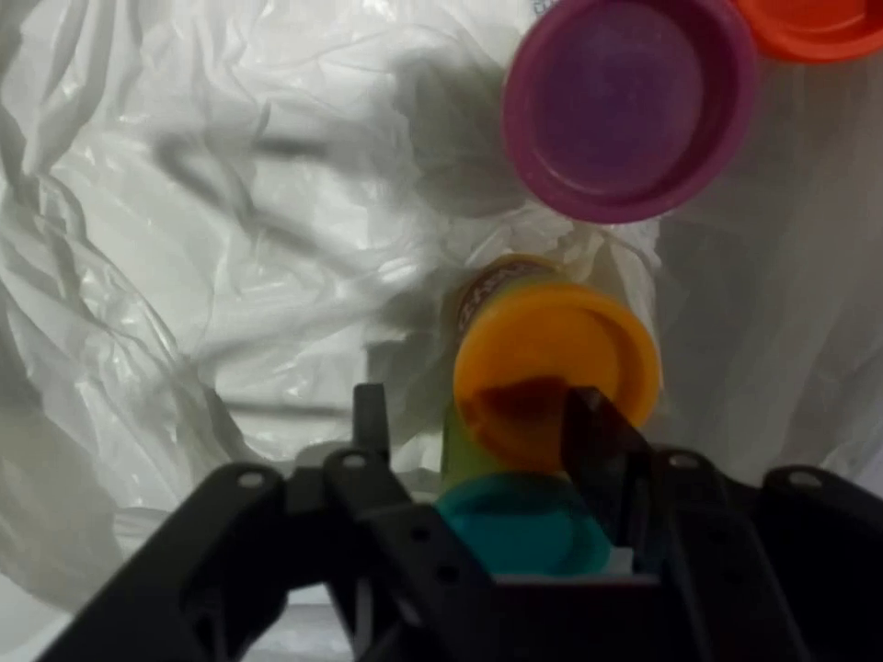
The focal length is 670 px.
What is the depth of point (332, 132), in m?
0.191
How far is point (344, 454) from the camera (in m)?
0.126
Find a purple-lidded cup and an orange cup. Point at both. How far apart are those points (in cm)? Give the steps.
Purple-lidded cup: at (632, 74), depth: about 14.2 cm
Orange cup: at (555, 338), depth: about 16.8 cm
Offset across the image: about 5.6 cm
Depth offset = 16.8 - 14.2 = 2.6 cm
Distance = sqrt(offset across the image^2 + depth offset^2) = sqrt(5.6^2 + 2.6^2) = 6.2 cm
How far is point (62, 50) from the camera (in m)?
0.175
